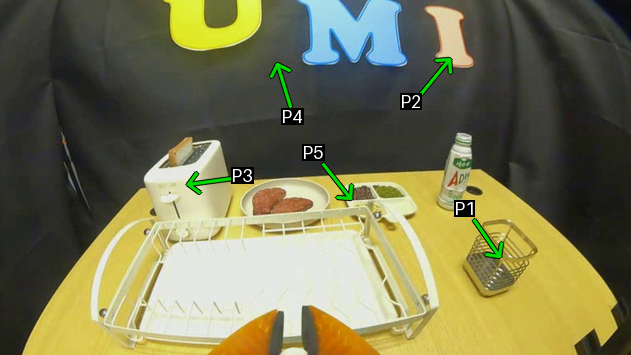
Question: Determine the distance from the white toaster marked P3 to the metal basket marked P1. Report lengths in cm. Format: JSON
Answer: {"value_cm": 53.0}

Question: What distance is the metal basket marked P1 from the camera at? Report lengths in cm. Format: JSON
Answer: {"value_cm": 32.2}

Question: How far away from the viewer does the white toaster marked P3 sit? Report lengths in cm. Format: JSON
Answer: {"value_cm": 42.5}

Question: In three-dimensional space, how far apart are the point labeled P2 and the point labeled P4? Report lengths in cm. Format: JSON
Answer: {"value_cm": 60.4}

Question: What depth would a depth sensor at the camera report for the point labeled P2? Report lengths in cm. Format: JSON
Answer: {"value_cm": 79.0}

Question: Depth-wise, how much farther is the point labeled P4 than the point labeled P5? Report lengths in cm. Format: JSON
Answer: {"value_cm": 9.8}

